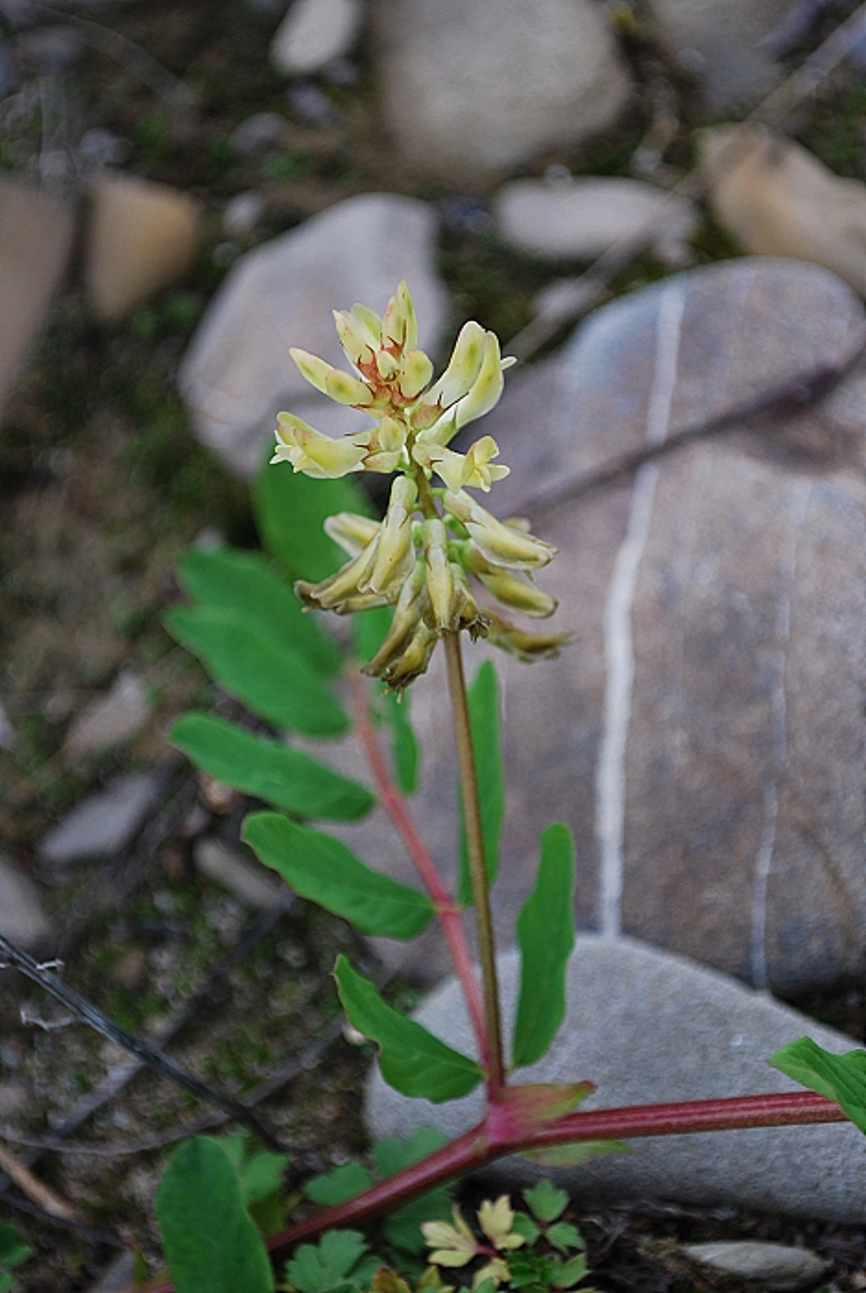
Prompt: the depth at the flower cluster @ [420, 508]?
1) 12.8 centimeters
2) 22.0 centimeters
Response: 2)

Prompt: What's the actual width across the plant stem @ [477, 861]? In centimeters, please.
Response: 0.2 centimeters

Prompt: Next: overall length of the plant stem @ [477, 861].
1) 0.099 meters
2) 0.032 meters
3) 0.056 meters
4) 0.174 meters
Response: 3)

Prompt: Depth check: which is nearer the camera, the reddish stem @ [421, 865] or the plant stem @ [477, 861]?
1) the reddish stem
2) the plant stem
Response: 2)

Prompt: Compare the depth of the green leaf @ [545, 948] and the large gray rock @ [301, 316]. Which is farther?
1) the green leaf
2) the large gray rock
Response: 2)

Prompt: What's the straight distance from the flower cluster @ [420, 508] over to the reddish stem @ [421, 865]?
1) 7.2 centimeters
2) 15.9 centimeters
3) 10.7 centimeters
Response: 1)

